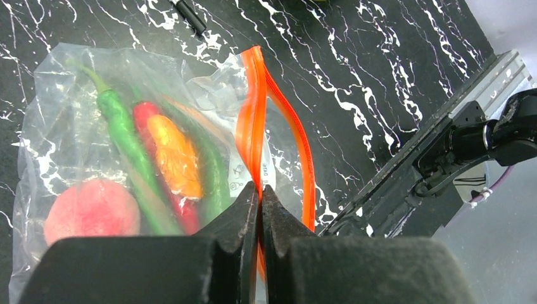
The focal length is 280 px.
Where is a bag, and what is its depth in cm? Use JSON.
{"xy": [150, 139], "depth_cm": 27.7}
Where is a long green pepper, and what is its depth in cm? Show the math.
Pixel: (116, 113)
Endpoints: (120, 153), (141, 143)
Size in the image = sqrt((141 - 120)**2 + (153 - 143)**2) = 23 px
True size ~ 2.3 cm
Distance = focal length * true size / size in the image = 280 * 2.3 / 23 = 28.0 cm
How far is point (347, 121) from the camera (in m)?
0.386
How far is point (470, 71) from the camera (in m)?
0.503
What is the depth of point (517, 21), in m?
0.521
